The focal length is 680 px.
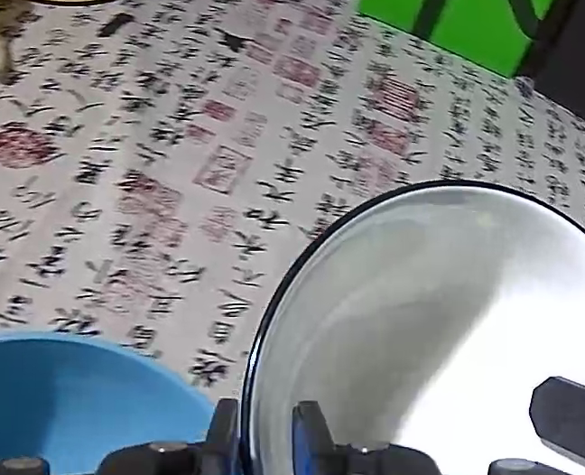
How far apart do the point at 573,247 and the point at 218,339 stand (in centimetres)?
21.8

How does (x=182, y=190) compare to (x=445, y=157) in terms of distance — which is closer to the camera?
(x=182, y=190)

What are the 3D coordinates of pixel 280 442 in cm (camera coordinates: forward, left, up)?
(14.3, 0.3, -4.5)

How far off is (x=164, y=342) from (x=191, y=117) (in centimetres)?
19.0

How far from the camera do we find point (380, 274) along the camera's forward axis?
174 mm

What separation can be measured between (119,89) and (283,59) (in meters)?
0.156

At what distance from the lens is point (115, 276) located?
35.8 centimetres

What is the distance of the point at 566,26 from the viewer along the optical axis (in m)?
0.612

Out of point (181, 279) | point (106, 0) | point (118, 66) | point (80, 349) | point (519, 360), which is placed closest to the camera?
point (519, 360)

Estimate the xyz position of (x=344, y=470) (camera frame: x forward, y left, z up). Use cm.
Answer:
(10.6, -0.9, -3.8)

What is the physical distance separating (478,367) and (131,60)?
38.9 cm

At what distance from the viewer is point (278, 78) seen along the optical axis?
1.752ft

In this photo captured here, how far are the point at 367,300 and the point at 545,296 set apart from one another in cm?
5.3

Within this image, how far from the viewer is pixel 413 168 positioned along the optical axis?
1.651 ft

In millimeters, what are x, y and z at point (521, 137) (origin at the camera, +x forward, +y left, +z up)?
(586, -209, 91)

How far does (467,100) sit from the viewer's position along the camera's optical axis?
601 millimetres

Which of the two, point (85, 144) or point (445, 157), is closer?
point (85, 144)

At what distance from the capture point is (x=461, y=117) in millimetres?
575

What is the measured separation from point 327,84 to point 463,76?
163 mm

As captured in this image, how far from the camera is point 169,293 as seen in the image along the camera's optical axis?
363mm

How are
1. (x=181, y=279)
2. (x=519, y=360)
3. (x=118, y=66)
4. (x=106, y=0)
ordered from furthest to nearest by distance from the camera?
(x=106, y=0) → (x=118, y=66) → (x=181, y=279) → (x=519, y=360)

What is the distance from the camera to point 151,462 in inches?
3.72
